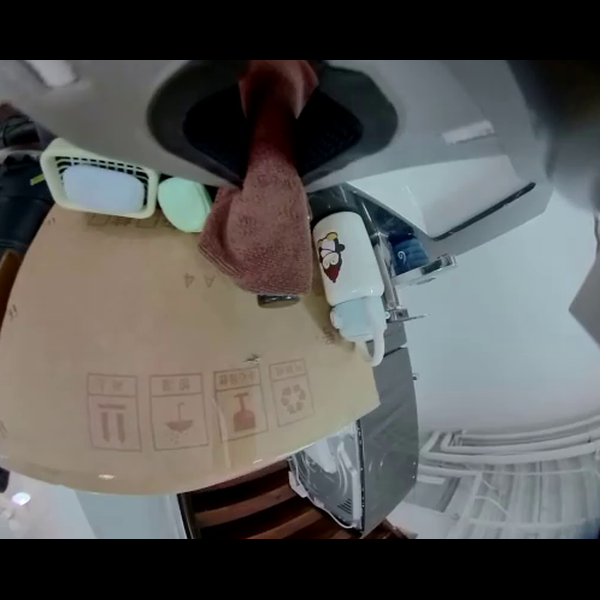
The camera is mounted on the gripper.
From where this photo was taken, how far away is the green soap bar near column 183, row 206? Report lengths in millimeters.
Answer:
155
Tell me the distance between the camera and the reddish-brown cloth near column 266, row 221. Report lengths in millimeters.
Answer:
82
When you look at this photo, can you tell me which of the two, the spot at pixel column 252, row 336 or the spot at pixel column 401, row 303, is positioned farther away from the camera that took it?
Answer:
spot at pixel column 401, row 303
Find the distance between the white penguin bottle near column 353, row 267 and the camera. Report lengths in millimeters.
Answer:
231
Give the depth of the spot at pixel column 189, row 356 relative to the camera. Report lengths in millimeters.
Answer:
150
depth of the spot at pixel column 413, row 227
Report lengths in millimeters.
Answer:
338
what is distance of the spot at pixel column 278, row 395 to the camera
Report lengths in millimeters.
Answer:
185
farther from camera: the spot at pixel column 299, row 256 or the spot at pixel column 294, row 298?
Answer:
spot at pixel column 294, row 298
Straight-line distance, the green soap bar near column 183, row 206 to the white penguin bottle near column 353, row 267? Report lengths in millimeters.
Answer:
216
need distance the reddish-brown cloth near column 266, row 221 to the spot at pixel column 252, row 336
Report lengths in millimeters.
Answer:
141
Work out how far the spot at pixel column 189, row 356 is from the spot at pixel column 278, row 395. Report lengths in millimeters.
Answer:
100
